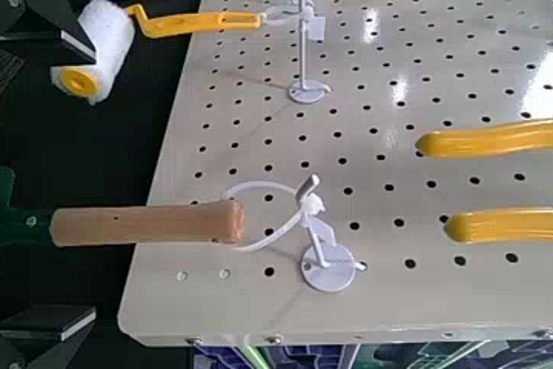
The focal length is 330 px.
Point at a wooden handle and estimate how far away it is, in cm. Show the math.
Pixel: (205, 222)
Opposite edges: (51, 225), (243, 221)
Size in the image = sqrt((243 - 51)^2 + (225 - 221)^2) = 192 px
Real size: about 8.9 cm
Distance = focal length * real size / size in the image = 330 * 8.9 / 192 = 15.3 cm
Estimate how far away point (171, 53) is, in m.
0.435
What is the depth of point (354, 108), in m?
0.292
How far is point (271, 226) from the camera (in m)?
0.233
